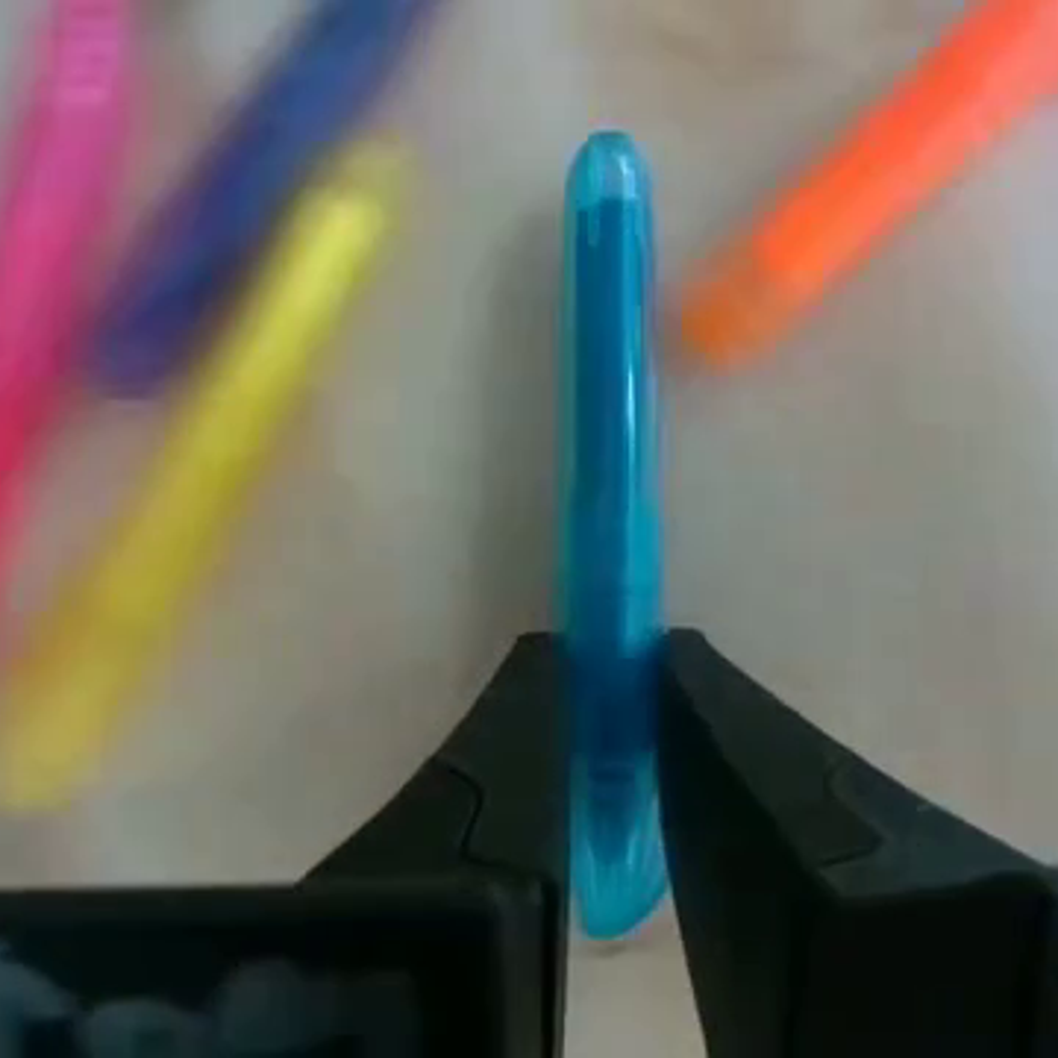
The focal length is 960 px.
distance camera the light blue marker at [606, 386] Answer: From the viewpoint of this photo, the light blue marker at [606, 386] is 10cm away.
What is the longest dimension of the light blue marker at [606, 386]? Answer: Along its longest axis, the light blue marker at [606, 386] measures 9cm.
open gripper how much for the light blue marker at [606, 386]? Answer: The light blue marker at [606, 386] has a width of 1cm.
